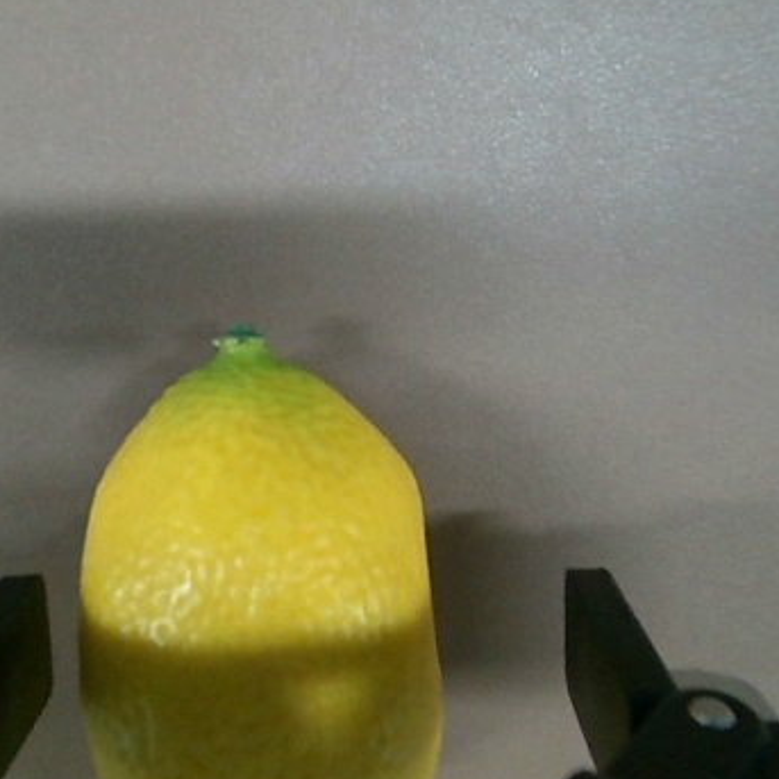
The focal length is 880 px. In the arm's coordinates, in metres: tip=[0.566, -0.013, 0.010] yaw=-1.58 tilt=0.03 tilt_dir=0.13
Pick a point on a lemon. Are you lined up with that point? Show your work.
Lemon: at (260, 593)
Where the gripper would land: (308, 584)
Error right in the image ≈ -0.004 m
Error up in the image ≈ 0.017 m
Image right, in the arm's axes = (cos(yaw), sin(yaw)) = (cos(-1.58), sin(-1.58)) = (-0.009, -1.000)
Image up, in the arm's axes = (-sin(yaw), cos(yaw)) = (1.000, -0.009)
Move = error right × image right + error up × image up = -0.004 × (-0.009, -1.000) + 0.017 × (1.000, -0.009) = (0.017, 0.004) m
Goal = tip + move = (0.566, -0.013) + (0.017, 0.004) = (0.583, -0.009) m
Length of the move = √(0.017² + 0.004²) = 0.017 m
Lined up (within 0.02 m)? 0.017 < 0.02, so yes
